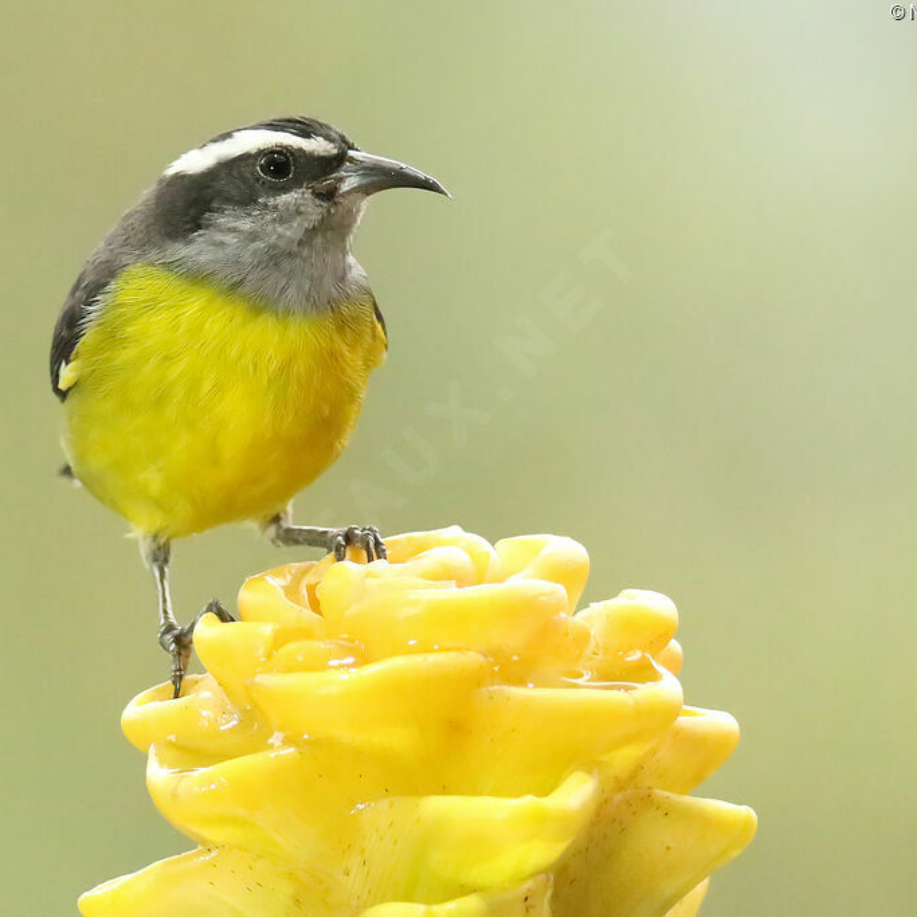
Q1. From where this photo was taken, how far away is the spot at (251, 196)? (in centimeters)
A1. 25.0 cm

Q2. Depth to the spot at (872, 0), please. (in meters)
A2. 0.327 m

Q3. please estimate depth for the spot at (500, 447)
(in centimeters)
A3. 32.4 cm

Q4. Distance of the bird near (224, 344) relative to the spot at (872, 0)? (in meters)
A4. 0.137 m

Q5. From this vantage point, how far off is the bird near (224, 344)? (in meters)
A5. 0.242 m

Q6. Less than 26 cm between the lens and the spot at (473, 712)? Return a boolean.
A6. true

